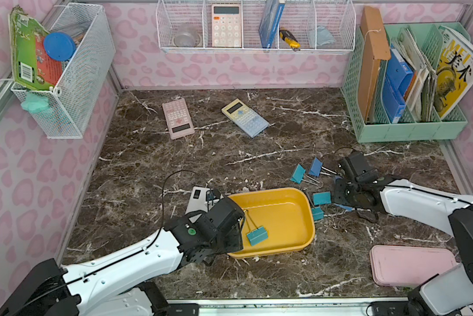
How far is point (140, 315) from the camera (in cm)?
60.8
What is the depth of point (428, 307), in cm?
63.8
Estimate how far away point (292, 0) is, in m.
0.97
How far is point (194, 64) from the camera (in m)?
1.20
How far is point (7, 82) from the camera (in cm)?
69.9
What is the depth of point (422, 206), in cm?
56.5
